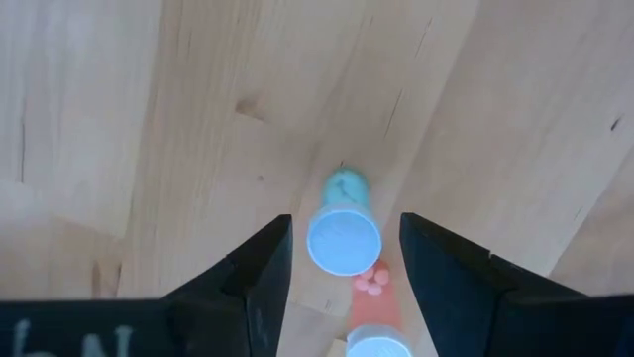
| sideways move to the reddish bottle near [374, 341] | right 13 mm |
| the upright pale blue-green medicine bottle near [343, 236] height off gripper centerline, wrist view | down 2 mm |
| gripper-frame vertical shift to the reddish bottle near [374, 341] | down 51 mm |
